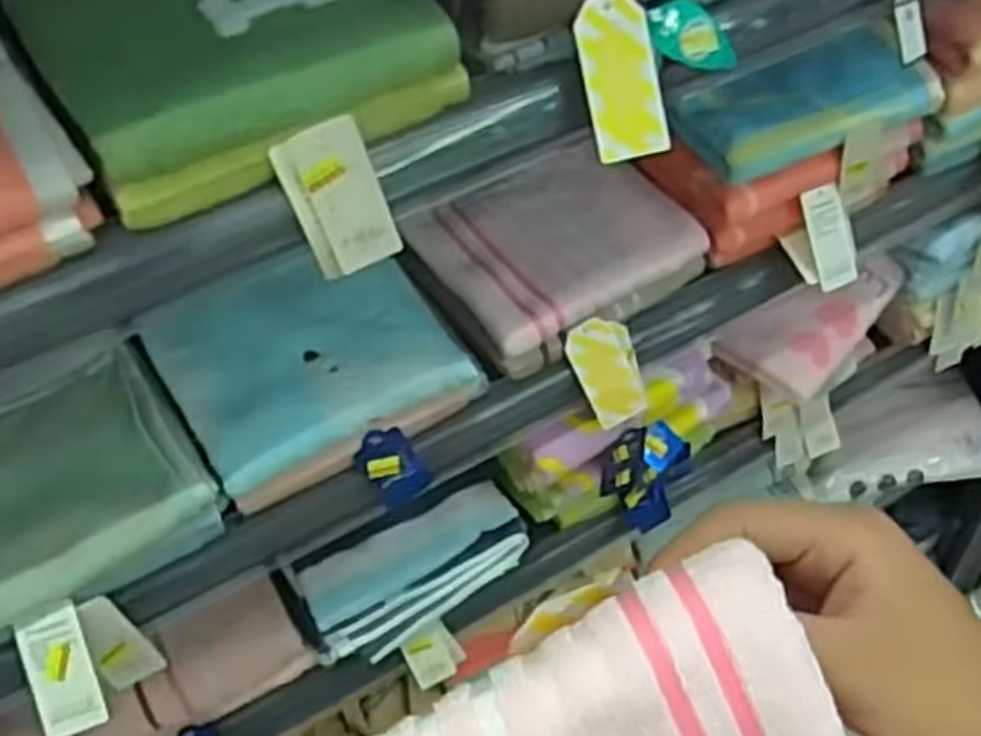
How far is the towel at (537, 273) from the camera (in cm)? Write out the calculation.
Endpoints: (444, 310), (658, 189)
Actual span ≈ 19.1 cm
Span in the image = √((658 - 444)² + (310 - 189)²) = 246 px
Focal length ≈ 1010 px
Depth = focal length · actual span / span in the image = 1010 · 19.1 / 246 = 78.4 cm
